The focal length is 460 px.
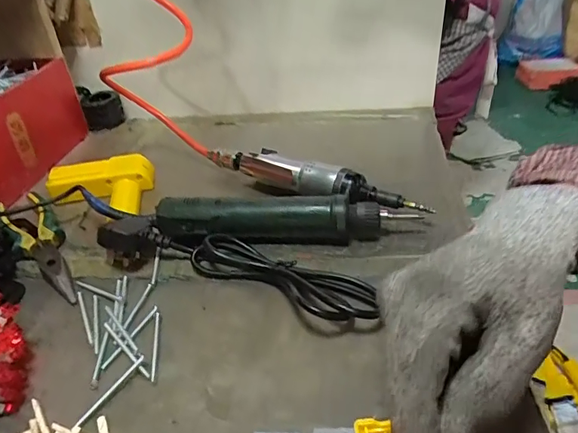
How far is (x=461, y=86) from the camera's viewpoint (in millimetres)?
1123

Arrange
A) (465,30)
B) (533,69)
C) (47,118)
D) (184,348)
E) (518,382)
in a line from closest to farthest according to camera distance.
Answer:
(518,382)
(184,348)
(47,118)
(465,30)
(533,69)

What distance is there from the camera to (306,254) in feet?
1.388

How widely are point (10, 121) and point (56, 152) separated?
0.288 feet

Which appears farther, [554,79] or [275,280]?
[554,79]

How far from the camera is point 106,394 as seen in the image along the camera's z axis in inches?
12.40

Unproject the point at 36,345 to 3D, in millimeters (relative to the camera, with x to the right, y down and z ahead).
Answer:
(-196, 101, 355)

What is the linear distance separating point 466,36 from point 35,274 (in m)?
1.066

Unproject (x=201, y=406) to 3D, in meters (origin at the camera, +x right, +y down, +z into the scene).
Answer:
(-0.058, 0.127, 0.305)

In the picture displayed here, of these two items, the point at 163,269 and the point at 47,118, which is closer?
the point at 163,269

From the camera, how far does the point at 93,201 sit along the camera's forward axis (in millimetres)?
453

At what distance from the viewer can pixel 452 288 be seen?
0.198m

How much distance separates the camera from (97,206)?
452 mm

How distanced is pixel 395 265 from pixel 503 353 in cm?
20.1

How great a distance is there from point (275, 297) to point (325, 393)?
0.097m

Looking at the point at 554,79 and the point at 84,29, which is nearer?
the point at 84,29

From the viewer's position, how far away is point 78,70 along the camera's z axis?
0.729m

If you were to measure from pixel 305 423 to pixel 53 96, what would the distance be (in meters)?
0.551

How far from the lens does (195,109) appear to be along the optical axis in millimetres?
744

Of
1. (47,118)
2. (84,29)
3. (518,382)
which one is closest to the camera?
(518,382)

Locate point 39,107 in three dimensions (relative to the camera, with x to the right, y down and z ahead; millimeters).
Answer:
(-322, -141, 589)

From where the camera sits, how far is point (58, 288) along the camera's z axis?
1.314 ft

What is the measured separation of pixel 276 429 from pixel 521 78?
7.907ft
